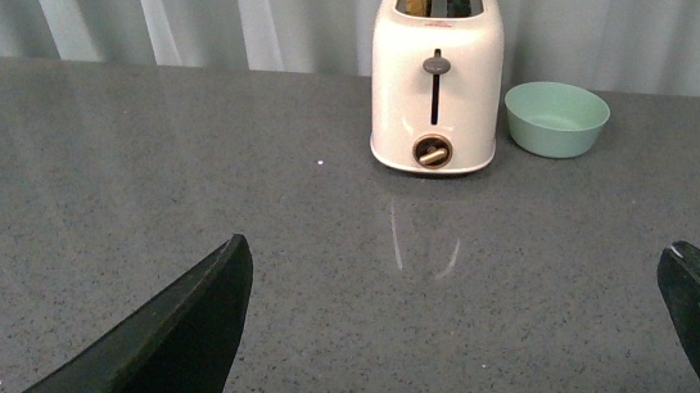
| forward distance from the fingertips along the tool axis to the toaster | 35.1 centimeters |
